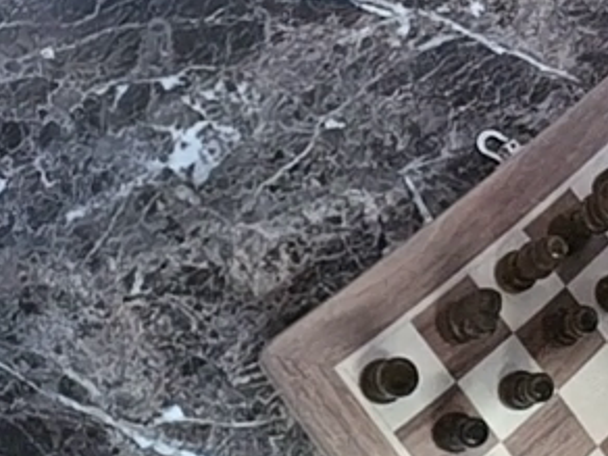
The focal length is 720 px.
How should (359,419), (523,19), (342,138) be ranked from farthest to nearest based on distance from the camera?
(523,19) → (342,138) → (359,419)

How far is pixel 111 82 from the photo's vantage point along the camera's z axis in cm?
31.2

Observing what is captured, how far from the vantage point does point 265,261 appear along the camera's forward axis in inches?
11.70

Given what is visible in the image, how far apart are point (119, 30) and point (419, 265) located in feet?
0.572

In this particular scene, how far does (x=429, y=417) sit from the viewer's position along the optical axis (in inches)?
10.31

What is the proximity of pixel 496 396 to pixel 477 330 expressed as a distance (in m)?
0.042

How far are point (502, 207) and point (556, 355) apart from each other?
6.4 centimetres

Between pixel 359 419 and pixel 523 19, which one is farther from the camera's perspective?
pixel 523 19

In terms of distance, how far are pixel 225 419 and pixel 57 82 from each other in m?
0.167

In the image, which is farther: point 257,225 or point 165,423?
point 257,225

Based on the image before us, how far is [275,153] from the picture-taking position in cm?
31.0

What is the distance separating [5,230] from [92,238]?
0.129ft

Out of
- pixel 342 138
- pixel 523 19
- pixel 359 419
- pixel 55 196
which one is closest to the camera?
pixel 359 419

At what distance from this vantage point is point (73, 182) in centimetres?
29.7

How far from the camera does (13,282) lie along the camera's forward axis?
284 millimetres

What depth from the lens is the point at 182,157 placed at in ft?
1.003

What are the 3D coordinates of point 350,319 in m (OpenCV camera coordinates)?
(0.018, 0.035, 0.269)

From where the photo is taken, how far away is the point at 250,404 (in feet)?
0.923

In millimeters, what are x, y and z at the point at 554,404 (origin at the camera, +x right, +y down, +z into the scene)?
(99, 71, 267)

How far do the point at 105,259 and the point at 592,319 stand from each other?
19.6 cm

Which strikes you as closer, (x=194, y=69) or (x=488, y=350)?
(x=488, y=350)

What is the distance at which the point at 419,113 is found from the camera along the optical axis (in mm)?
322

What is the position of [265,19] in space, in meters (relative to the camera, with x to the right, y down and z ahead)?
(-0.018, -0.098, 0.327)
